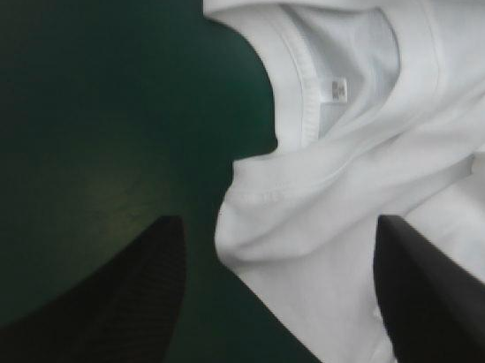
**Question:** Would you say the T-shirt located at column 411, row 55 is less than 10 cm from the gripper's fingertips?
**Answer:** Nope.

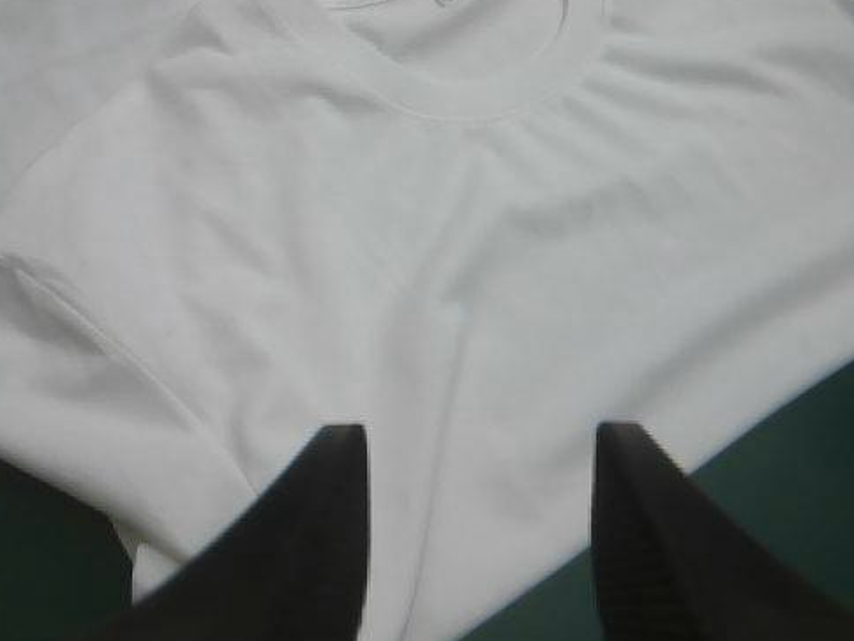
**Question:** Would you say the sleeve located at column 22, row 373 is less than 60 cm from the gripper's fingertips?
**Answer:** Yep.

